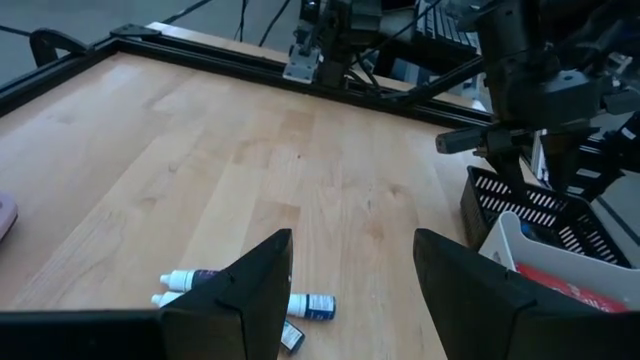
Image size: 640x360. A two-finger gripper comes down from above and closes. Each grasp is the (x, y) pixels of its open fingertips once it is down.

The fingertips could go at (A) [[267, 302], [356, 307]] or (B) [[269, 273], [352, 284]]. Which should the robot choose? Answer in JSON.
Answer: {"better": "A", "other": "misses"}

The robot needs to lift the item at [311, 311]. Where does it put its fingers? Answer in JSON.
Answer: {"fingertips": [[312, 333], [314, 291]]}

